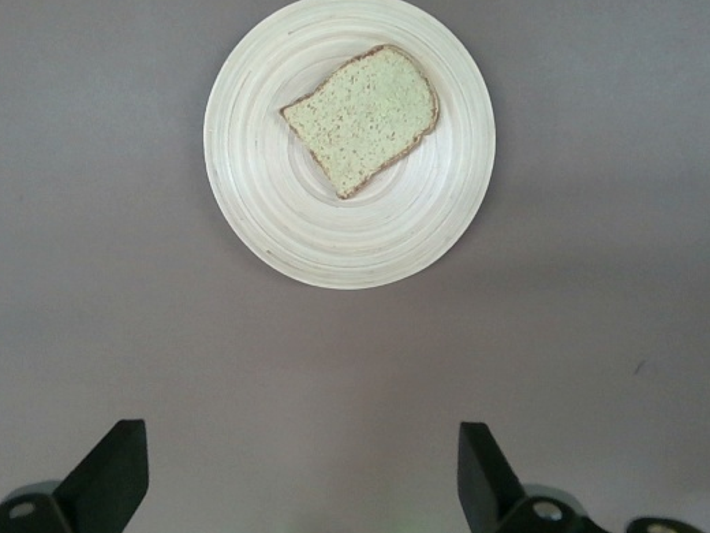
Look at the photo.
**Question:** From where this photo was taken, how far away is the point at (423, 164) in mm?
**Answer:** About 564 mm.

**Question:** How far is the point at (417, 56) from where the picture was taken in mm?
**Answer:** About 527 mm.

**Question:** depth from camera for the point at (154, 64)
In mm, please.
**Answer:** About 563 mm.

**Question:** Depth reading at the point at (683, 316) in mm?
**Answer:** About 629 mm.

